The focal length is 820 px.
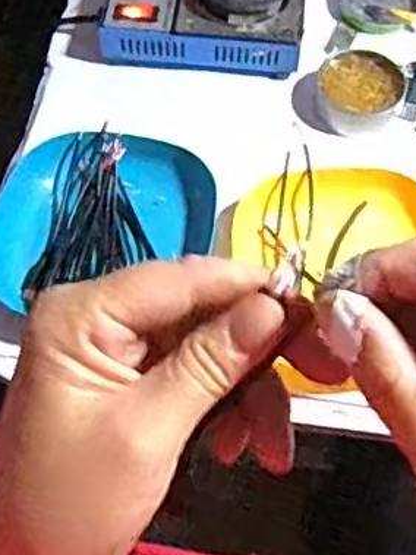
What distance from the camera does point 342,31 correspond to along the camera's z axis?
24.92 inches

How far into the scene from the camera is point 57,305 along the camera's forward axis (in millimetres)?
255

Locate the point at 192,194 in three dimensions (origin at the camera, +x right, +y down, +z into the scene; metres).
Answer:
(-0.010, -0.056, 0.545)

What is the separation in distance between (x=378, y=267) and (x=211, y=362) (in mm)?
59

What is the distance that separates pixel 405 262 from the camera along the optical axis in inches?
9.20

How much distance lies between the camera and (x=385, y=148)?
58.1cm

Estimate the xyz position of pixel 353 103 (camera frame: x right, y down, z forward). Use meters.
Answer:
(0.105, -0.126, 0.579)

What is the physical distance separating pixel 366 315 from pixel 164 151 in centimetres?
33.9

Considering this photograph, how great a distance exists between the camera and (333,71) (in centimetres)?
58.5

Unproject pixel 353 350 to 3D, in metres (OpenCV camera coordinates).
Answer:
(0.042, 0.020, 0.238)

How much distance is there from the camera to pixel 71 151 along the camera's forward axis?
1.813 feet

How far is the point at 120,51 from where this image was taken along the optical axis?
595mm

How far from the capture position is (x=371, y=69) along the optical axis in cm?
59.0

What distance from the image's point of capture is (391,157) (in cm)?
58.0
